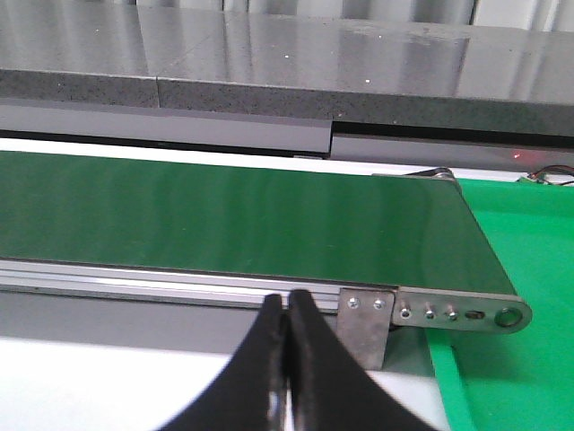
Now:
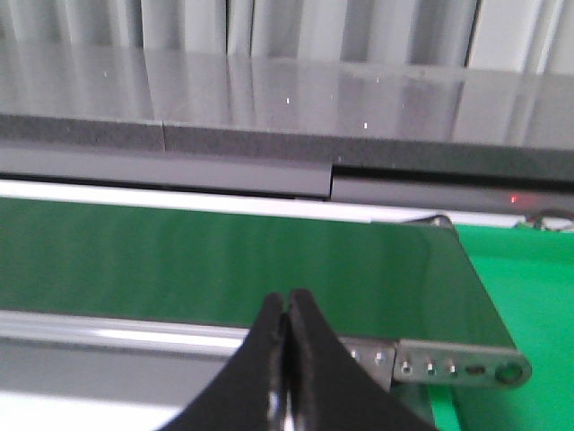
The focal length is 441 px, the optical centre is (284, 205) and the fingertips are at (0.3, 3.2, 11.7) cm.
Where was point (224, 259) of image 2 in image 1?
[223, 211]
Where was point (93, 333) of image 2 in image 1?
[93, 280]
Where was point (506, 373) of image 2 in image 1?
[505, 318]
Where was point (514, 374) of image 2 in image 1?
[514, 319]
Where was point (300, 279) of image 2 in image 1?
[300, 229]
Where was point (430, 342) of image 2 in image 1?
[429, 289]
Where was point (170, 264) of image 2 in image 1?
[169, 216]
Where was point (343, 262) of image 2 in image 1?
[343, 214]
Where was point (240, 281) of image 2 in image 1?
[240, 231]
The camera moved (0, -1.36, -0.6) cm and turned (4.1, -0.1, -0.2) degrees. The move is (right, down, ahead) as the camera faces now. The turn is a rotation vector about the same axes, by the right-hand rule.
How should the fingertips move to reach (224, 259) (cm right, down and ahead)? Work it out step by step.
In image 1: (223, 211)
Lens distortion: small
Without the rotation = (223, 211) rotated by (-4.1, 0.1, 0.2) degrees = (223, 242)
Disparity in y = 242 - 259 = -17 px
Pixels from centre = 242 - 205 = 37 px
Depth = (focal length · move down - pixels from centre · move ahead) / disparity = (441 · (-1.36) - 37 · (-0.6)) / (-17) = (-599.76 - (-22.2)) / (-17) = -577.56 / (-17) = 34.0 cm
Right of the camera = (x - centre x) · depth / focal length = (224 - 284) · 34.0 / 441 = -4.6 cm
Down from the camera = (y - centre y) · depth / focal length = (259 - 205) · 34.0 / 441 = 4.2 cm
Offset = (right, down, depth) - fingertips = (-4.6, 4.2, 34.0) - (0.3, 3.2, 11.7) = (-4.9, 1.0, 22.3) cm
Would closing now pinch that exact spot? no
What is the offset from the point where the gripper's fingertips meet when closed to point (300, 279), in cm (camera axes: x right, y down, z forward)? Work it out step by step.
In image 1: (300, 229)
Lens distortion: small
Without the rotation = (300, 229) rotated by (-4.1, 0.1, 0.2) degrees = (301, 261)
Disparity in y = 261 - 279 = -18 px
Pixels from centre = 261 - 205 = 56 px
Depth = (focal length · move down - pixels from centre · move ahead) / disparity = (441 · (-1.36) - 56 · (-0.6)) / (-18) = (-599.76 - (-33.6)) / (-18) = -566.16 / (-18) = 31.5 cm
Right of the camera = (x - centre x) · depth / focal length = (300 - 284) · 31.5 / 441 = 1.1 cm
Down from the camera = (y - centre y) · depth / focal length = (279 - 205) · 31.5 / 441 = 5.3 cm
Offset = (right, down, depth) - fingertips = (1.1, 5.3, 31.5) - (0.3, 3.2, 11.7) = (0.8, 2.1, 19.8) cm
Would closing now pinch that exact spot? no
